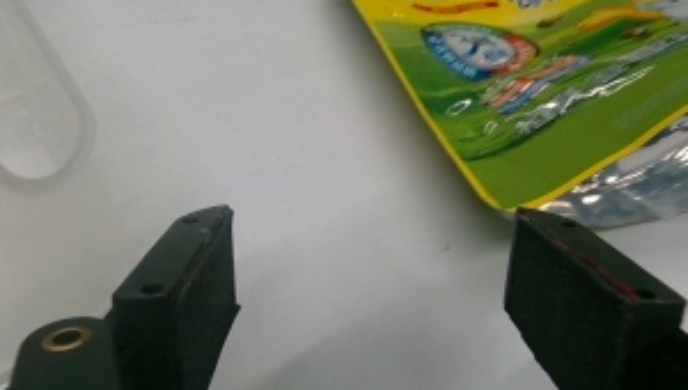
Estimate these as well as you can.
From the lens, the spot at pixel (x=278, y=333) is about 12.3 centimetres away.
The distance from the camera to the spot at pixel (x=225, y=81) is 19.0 centimetres.
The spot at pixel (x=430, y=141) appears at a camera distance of 17.0 centimetres.
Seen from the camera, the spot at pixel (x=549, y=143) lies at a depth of 13.3 centimetres.
